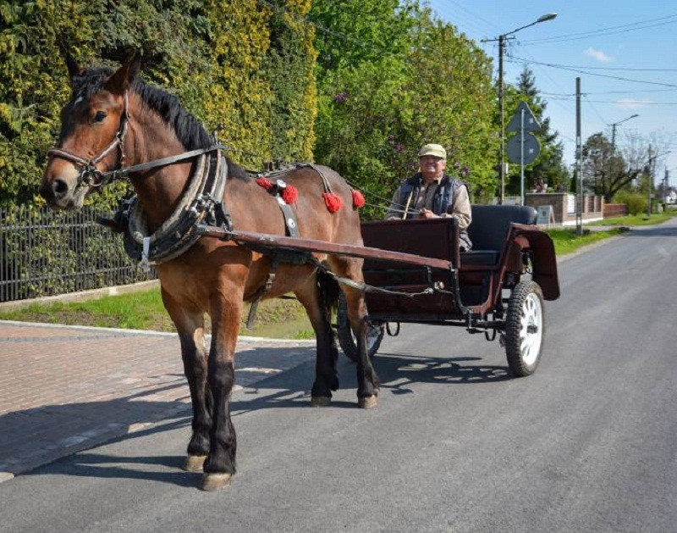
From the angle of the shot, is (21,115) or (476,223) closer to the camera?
(476,223)

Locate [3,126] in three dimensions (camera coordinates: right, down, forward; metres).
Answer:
(-4.75, -1.98, 10.55)

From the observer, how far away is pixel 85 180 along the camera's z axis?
13.1 feet

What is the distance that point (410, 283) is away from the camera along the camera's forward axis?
687cm

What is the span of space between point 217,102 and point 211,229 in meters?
10.5

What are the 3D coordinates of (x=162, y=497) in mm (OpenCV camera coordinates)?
(-982, 1292, 4164)

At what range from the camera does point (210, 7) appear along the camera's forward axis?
13977 millimetres

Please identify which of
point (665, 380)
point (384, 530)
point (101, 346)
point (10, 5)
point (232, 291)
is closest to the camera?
point (384, 530)

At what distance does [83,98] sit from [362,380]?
10.3ft

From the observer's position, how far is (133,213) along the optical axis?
179 inches

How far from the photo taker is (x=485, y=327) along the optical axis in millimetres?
6816

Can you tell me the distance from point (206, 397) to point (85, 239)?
7685 mm

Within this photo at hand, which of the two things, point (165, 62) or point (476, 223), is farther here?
point (165, 62)

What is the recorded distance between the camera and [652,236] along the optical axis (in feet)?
108

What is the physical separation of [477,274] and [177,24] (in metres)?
8.55

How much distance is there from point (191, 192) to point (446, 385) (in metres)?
3.35

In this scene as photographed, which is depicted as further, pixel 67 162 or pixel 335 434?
pixel 335 434

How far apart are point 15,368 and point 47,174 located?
4.29m

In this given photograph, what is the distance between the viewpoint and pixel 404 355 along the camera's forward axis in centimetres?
815

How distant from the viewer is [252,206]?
4781 millimetres

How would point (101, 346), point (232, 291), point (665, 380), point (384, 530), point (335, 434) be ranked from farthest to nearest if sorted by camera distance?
point (101, 346)
point (665, 380)
point (335, 434)
point (232, 291)
point (384, 530)

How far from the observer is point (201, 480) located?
4359 mm

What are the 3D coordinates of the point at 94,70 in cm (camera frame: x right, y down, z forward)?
(-136, -109, 416)
